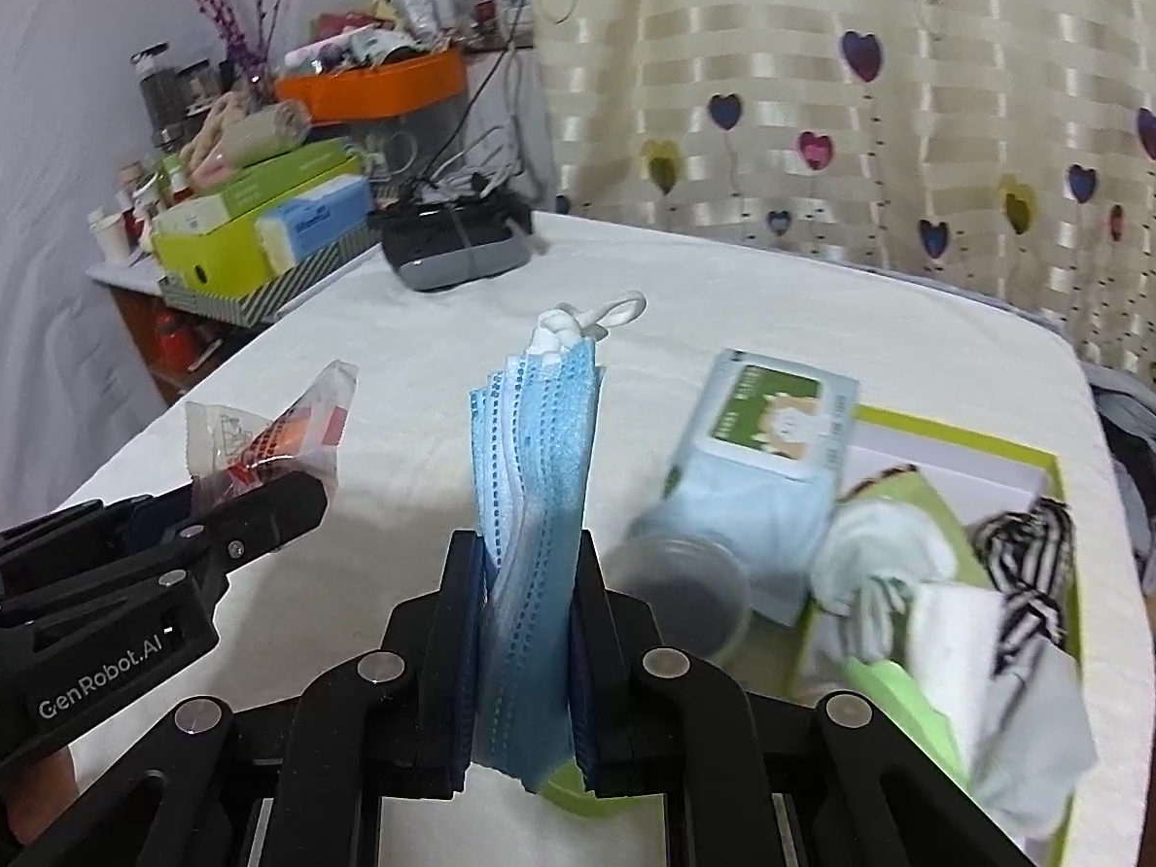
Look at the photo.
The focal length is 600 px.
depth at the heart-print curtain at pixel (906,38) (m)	0.457
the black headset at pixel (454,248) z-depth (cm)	56.0
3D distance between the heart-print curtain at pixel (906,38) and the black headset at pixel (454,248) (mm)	554
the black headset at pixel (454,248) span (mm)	150
